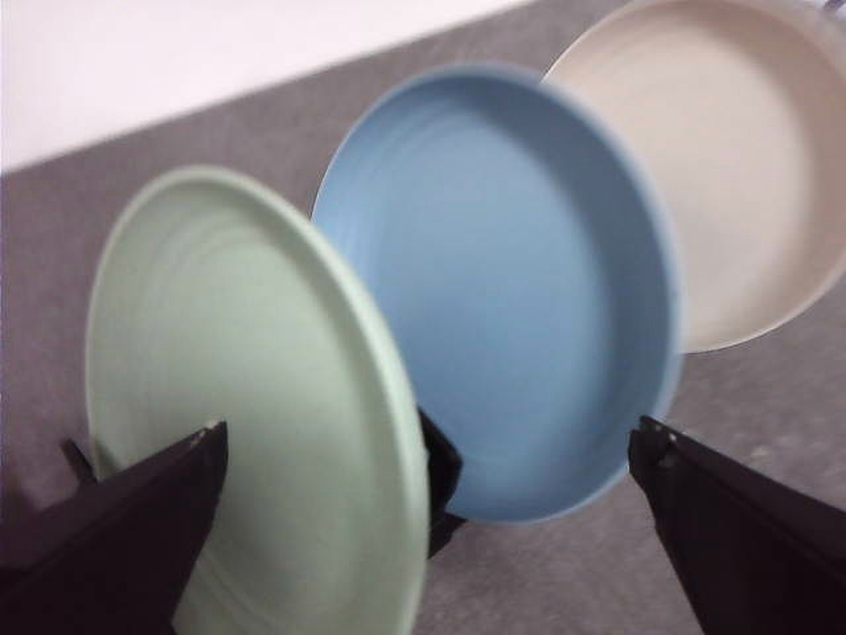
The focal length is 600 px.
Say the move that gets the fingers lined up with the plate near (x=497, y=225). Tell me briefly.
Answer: Correction is 0.030 m right and 0.015 m up.
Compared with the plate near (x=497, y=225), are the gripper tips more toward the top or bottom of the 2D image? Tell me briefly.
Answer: The gripper tips are closer to the bottom edge than the plate near (x=497, y=225).
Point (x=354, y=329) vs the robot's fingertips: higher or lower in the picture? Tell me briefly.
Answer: In the picture, point (x=354, y=329) appears higher than the robot's fingertips.
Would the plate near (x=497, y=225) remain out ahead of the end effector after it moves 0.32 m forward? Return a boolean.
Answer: false
